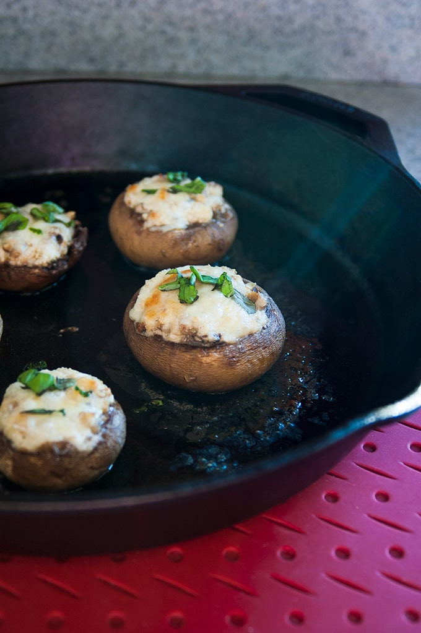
Q: Quick question, how long is the melted cheese filling near <198, 313> (inches)?
A: 1.7
Q: Which measures more along its longest side: the skillet handle or the chopped green herb garnish near <217, 282>?
A: skillet handle
Q: Give your best guess for how wide the stuffed mushroom near <204, 328> is. Measure in inches.
A: 2.0
Q: Which is the closer of the two, the skillet handle or the melted cheese filling near <198, 313>?
A: melted cheese filling
Q: camera to the stuffed mushroom near <204, 328> distance pls
Measure in inches.
A: 11.0
